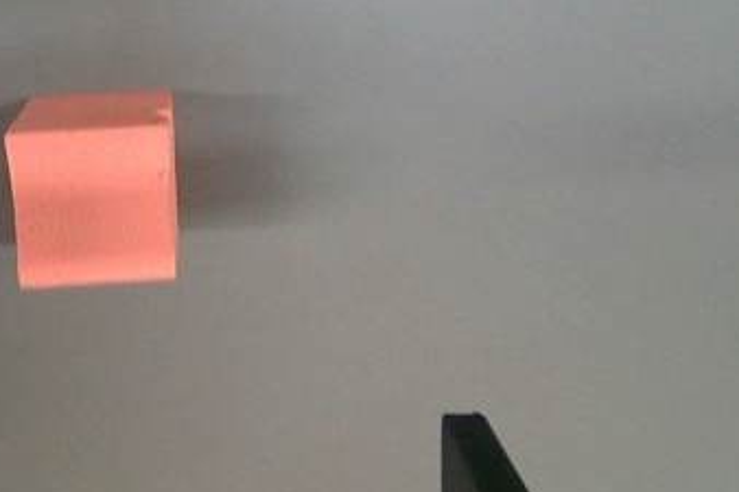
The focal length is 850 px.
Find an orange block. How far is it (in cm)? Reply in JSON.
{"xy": [95, 189], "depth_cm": 30.4}
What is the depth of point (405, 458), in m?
0.414
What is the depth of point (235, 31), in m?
0.357
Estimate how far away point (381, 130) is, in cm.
37.3
